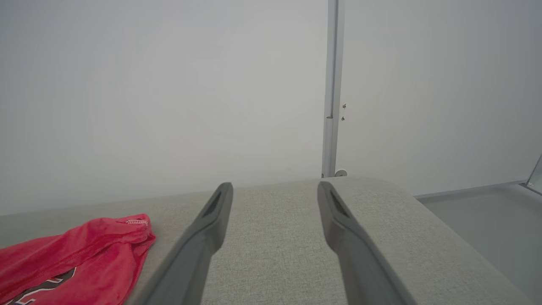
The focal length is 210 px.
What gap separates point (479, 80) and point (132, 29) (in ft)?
3.588

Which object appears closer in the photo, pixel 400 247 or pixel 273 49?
pixel 400 247

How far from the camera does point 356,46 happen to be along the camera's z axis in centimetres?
60.6

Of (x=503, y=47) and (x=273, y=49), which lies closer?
(x=273, y=49)

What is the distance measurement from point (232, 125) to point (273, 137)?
12.2 cm

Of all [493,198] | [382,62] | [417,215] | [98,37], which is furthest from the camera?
[493,198]

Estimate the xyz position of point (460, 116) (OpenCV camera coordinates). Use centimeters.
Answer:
(71.6, -13.2, 77.2)

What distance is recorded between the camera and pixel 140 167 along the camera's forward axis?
58.6 cm

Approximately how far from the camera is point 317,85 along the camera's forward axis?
57.8 centimetres

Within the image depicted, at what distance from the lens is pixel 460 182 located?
2.991 feet

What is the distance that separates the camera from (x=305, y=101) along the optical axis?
1.935 feet

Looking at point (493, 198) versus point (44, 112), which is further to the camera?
point (493, 198)

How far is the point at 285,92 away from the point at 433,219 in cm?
42.5

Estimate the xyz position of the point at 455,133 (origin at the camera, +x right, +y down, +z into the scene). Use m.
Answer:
(0.720, -0.071, 0.800)

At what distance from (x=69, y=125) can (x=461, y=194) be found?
5.274 feet

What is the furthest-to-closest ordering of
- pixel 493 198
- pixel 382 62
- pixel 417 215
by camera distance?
1. pixel 493 198
2. pixel 382 62
3. pixel 417 215

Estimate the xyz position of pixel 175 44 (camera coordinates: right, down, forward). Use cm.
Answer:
(-22.2, -24.9, 48.6)

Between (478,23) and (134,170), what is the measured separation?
45.47 inches

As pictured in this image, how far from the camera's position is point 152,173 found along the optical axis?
599 millimetres

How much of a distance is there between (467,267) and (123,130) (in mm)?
728

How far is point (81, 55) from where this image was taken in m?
0.461

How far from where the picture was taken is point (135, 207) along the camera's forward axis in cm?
43.1

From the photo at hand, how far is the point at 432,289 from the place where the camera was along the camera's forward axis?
0.785 feet
